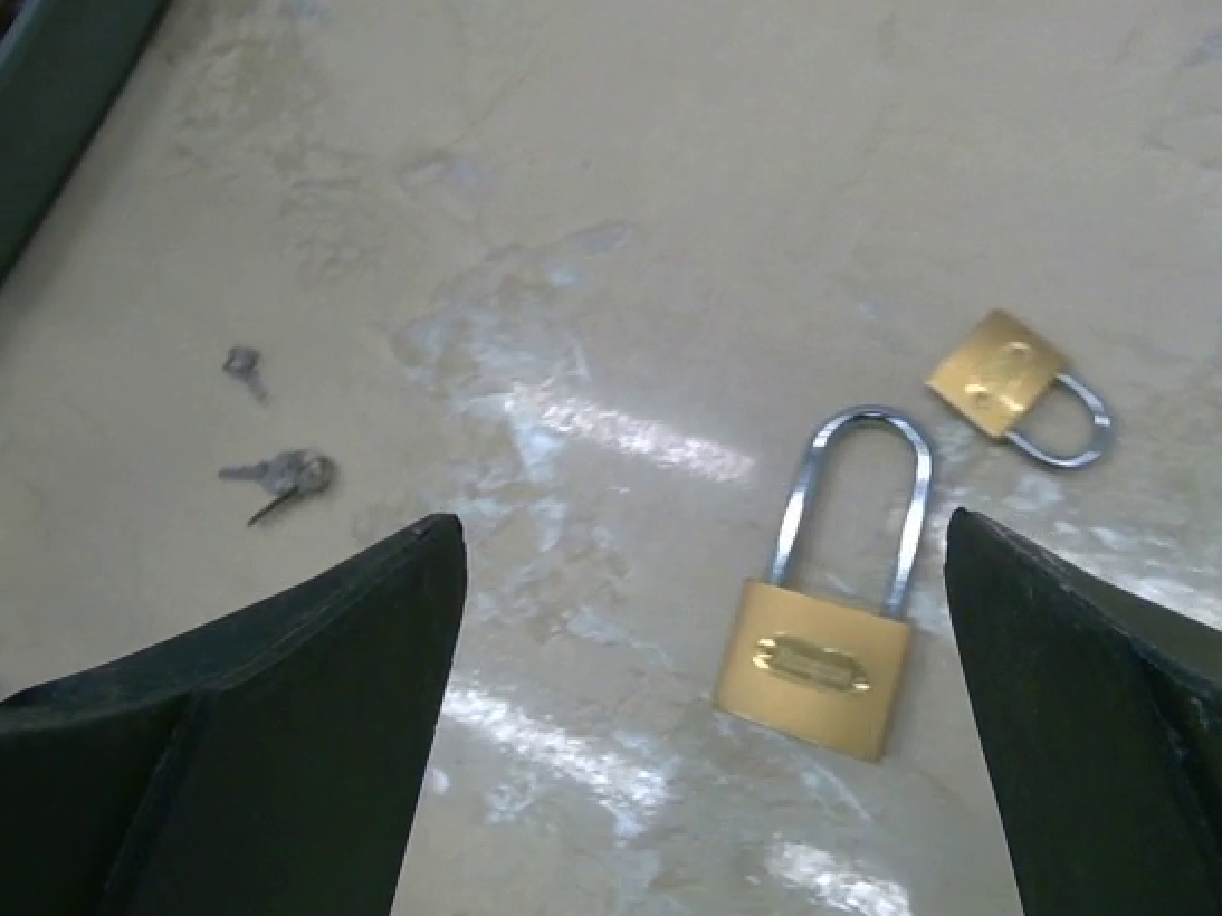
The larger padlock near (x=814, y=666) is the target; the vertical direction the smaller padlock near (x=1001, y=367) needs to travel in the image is down.
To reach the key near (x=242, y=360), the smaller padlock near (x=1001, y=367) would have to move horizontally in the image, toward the left.
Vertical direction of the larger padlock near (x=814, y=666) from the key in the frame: down
